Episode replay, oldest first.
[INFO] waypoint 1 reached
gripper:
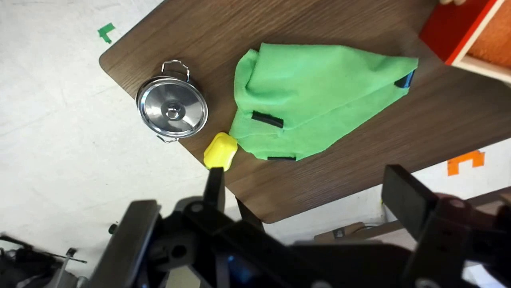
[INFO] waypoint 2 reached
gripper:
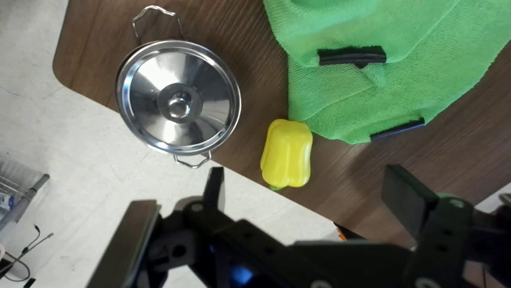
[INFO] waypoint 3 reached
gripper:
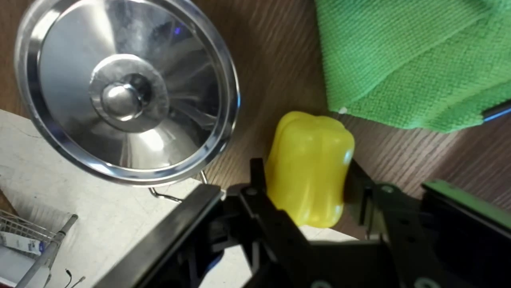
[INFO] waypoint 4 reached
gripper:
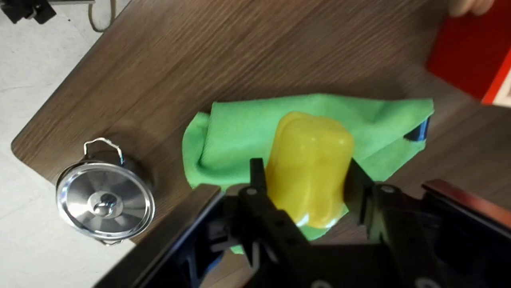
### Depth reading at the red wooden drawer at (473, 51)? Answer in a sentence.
That's 196 mm.

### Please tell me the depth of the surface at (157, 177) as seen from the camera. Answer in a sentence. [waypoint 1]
It's roughly 1533 mm from the lens.

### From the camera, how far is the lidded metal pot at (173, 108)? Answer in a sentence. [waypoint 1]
That's 411 mm.

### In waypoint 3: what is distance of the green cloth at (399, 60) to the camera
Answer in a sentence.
It's roughly 137 mm from the lens.

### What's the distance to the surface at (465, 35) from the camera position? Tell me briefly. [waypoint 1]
Maybe 272 mm.

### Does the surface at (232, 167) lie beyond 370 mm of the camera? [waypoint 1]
Yes.

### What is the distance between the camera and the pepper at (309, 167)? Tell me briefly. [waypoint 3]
Depth: 143 mm.

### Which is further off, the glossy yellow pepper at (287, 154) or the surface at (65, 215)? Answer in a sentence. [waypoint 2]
That's the surface at (65, 215).

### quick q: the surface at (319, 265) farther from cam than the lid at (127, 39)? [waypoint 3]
No.

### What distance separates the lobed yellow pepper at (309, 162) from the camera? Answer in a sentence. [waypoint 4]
The depth is 147 mm.

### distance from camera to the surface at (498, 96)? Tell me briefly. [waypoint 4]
175 mm from the camera.

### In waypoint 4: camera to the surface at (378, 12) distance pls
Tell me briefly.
About 240 mm from the camera.

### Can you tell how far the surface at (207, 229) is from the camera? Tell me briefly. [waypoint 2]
97 mm from the camera.

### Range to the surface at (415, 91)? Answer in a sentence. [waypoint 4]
I'd say 269 mm.

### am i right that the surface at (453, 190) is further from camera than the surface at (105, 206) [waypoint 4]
No.

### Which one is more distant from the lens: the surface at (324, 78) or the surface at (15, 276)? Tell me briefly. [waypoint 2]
Farther: the surface at (15, 276)

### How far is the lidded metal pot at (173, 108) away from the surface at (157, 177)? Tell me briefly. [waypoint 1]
Approximately 1210 mm.

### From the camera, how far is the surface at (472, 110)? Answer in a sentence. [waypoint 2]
It's about 261 mm away.

